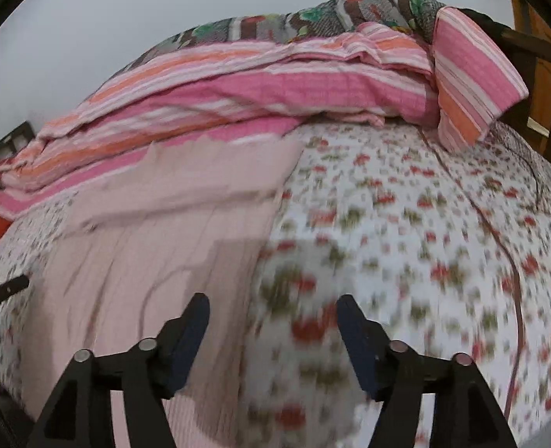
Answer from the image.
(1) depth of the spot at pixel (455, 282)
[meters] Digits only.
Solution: 0.144
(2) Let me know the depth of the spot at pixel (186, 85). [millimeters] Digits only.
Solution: 398
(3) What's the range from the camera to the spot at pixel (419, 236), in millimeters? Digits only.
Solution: 187
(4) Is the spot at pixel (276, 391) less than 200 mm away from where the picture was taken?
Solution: yes
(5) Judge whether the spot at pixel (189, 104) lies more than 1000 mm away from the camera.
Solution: no
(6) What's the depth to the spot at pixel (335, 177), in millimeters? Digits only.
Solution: 290
